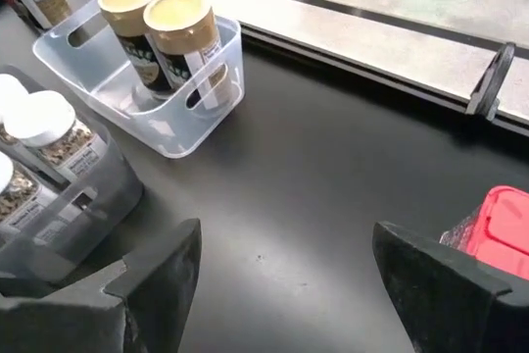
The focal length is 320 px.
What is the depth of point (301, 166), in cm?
32.1
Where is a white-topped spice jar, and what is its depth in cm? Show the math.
Position in the image: (70, 146)
Edges: (38, 155), (76, 113)
Size in the image = √((76 − 38)² + (155 − 113)²) = 57 px
True size ≈ 4.1 cm
Depth = focal length × true size / size in the image = 320 × 4.1 / 57 = 23.0 cm
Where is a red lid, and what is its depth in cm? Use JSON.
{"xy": [520, 233], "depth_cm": 18.1}
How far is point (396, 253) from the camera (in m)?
0.09
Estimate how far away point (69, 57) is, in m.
0.37
